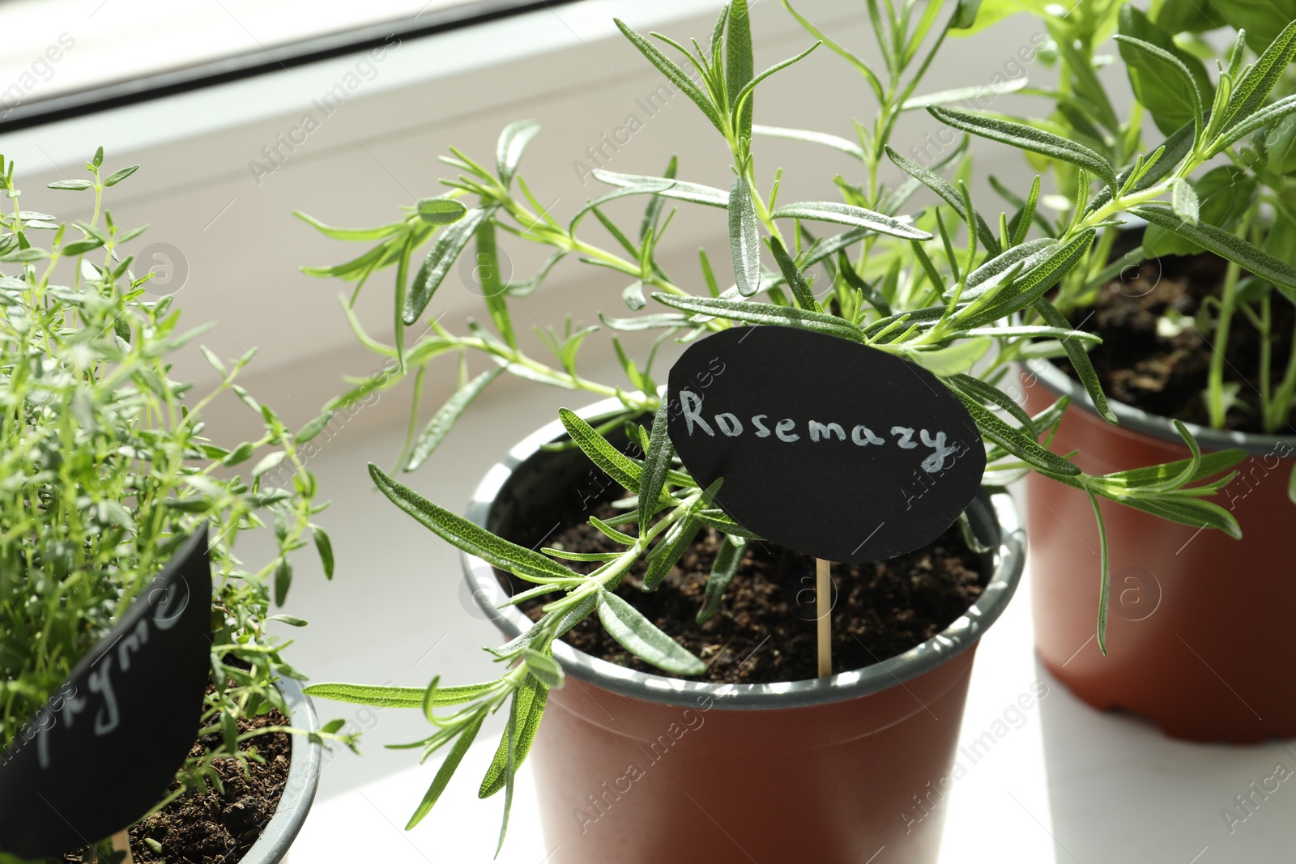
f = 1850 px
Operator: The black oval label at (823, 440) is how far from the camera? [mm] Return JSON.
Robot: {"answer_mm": 365}
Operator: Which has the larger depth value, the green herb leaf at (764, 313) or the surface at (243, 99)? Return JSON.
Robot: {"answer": "surface at (243, 99)"}
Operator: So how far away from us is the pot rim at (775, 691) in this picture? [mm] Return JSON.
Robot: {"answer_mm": 380}
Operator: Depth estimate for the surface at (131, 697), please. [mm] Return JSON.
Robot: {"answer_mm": 322}
